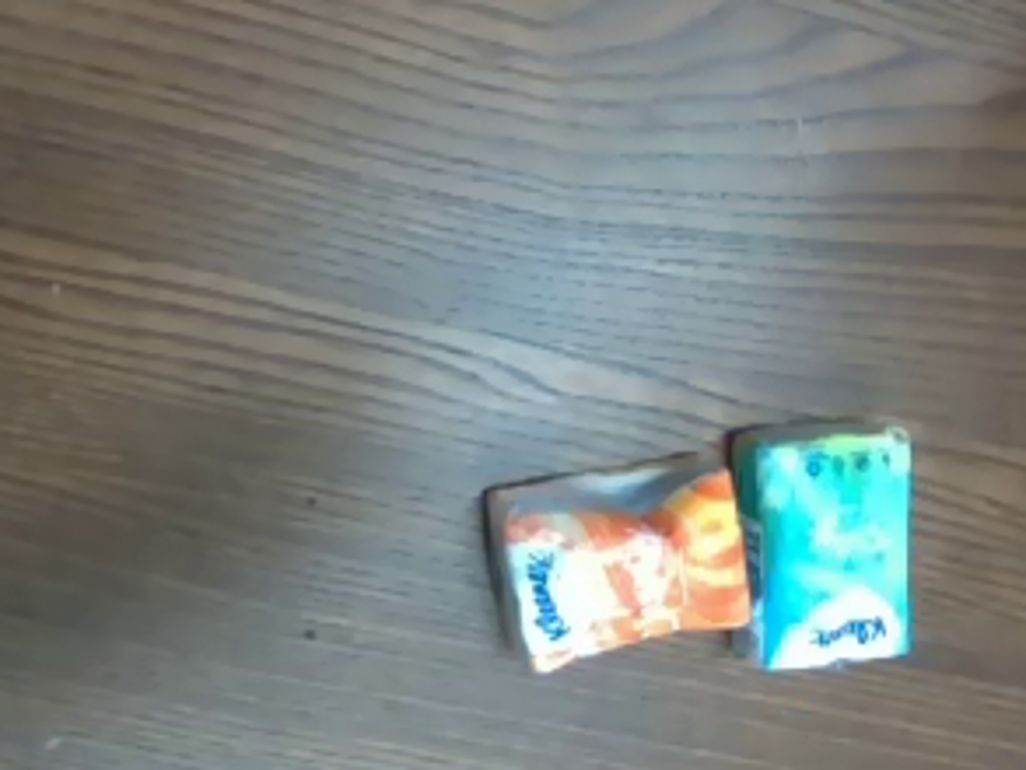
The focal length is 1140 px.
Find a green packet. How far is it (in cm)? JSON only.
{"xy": [817, 470], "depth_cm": 34.9}
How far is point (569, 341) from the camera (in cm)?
36.2
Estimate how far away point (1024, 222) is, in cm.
38.0
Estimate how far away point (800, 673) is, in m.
0.389
